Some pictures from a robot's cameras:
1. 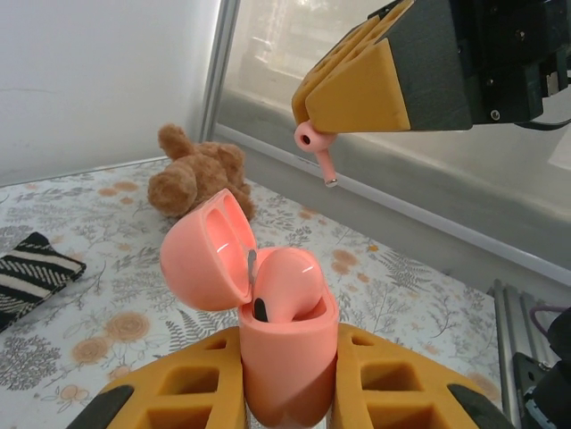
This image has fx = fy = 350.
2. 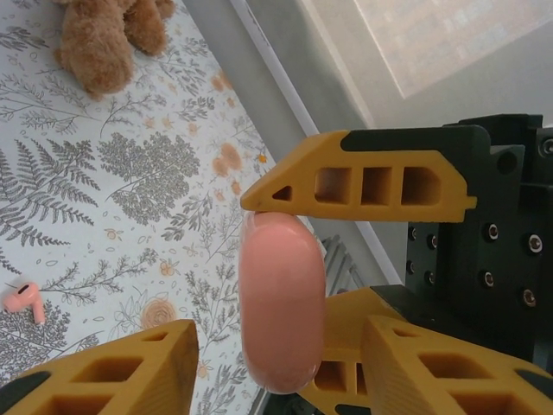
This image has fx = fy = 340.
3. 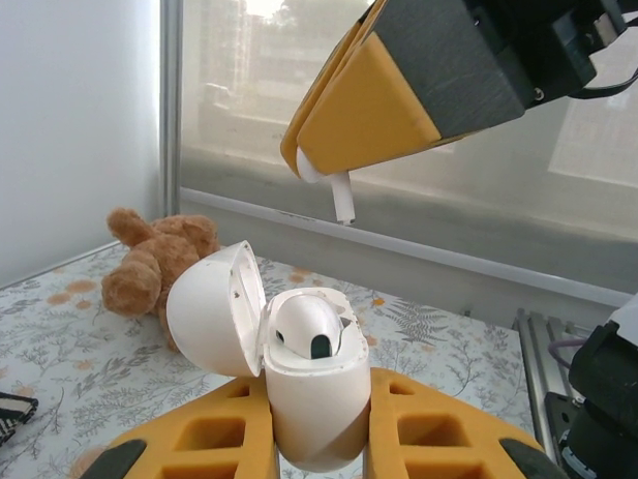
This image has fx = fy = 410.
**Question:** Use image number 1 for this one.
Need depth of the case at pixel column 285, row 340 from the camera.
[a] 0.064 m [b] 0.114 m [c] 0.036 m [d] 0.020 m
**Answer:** a

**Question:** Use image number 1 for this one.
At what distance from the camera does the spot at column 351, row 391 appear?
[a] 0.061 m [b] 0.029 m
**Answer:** a

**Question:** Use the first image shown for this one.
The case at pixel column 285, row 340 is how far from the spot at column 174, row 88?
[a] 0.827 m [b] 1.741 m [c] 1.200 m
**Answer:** a

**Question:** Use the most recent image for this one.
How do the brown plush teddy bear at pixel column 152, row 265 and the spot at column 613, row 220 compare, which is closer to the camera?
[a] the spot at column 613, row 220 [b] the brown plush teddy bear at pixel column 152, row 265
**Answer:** b

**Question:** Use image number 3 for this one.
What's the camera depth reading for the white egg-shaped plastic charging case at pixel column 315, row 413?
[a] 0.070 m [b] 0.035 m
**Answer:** a

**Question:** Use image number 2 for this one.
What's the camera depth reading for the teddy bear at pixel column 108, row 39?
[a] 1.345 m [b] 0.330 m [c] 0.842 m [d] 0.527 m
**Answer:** b

